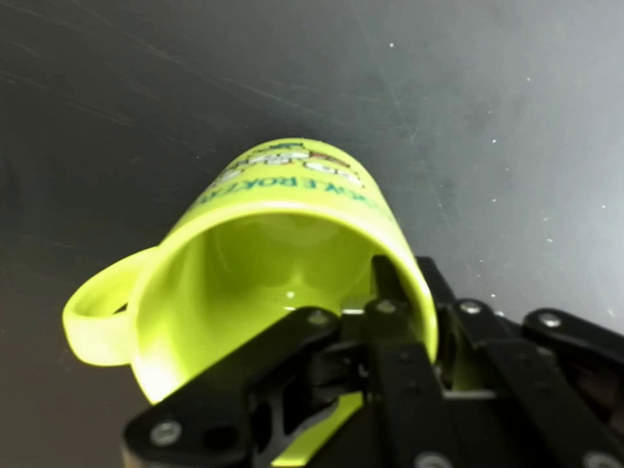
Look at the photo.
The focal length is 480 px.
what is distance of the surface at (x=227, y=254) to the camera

Somewhere near 219 millimetres.

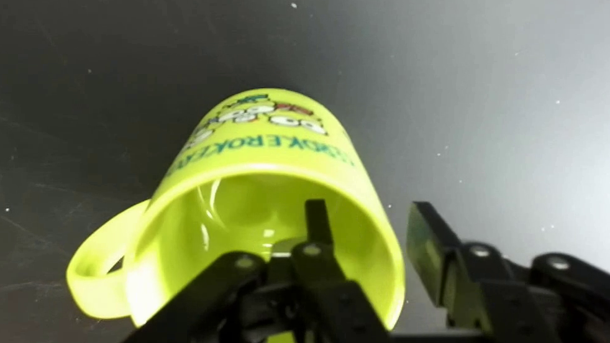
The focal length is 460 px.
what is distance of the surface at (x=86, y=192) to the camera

Somewhere near 224 millimetres.

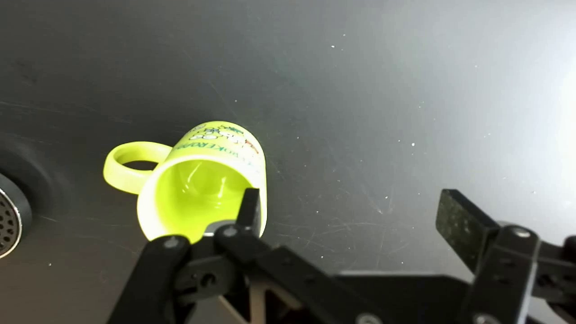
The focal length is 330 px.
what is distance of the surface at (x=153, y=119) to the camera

Somewhere near 291 millimetres.

